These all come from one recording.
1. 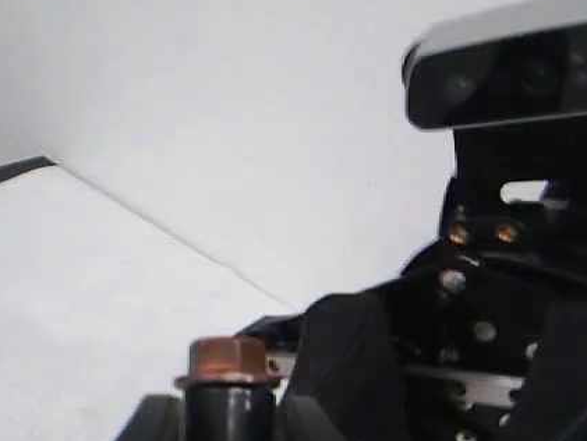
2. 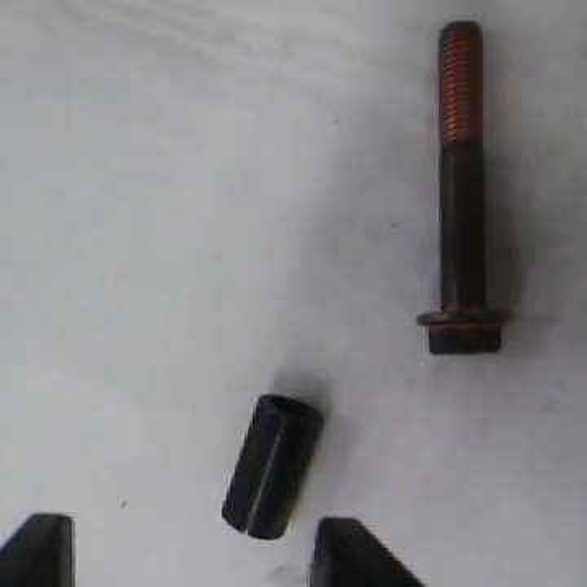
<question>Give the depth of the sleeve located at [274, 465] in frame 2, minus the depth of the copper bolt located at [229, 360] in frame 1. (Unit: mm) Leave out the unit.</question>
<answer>86</answer>
